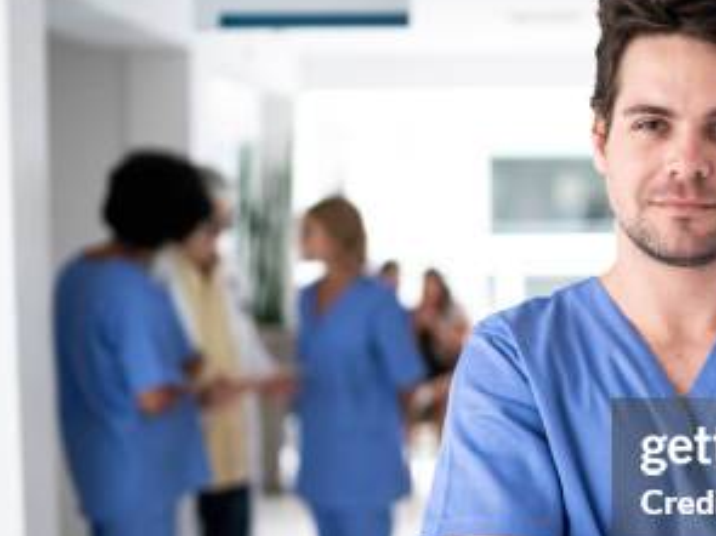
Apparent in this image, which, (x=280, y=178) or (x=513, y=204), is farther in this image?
(x=280, y=178)

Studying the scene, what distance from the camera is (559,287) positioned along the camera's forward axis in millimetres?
1267

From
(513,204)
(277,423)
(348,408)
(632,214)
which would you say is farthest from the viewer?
(277,423)

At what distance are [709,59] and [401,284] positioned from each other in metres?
2.42

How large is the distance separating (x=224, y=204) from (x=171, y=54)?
110 cm

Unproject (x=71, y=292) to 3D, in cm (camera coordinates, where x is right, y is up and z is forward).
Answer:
(-64, -6, 300)

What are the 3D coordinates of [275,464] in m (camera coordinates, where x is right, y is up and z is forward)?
(-0.41, -0.98, 6.47)

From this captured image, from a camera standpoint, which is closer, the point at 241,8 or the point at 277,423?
the point at 241,8

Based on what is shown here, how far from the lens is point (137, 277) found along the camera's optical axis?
9.75 ft

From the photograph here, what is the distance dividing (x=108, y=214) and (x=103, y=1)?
0.70 metres

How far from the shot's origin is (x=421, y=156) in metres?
2.95

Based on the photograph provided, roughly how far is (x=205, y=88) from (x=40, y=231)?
1.93 meters

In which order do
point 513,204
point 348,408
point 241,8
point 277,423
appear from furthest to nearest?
1. point 277,423
2. point 348,408
3. point 241,8
4. point 513,204

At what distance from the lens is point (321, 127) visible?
3685 millimetres

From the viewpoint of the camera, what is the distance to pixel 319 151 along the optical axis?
368cm

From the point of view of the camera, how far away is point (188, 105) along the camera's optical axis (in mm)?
4433

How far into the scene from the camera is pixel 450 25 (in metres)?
4.00

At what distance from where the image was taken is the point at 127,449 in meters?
2.98

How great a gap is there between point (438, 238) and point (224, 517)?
106 centimetres

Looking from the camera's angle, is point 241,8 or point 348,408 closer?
point 241,8

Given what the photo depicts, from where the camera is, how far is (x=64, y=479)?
14.6 ft

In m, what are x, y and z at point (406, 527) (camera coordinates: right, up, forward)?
(0.21, -1.15, 5.70)

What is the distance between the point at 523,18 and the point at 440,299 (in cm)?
73
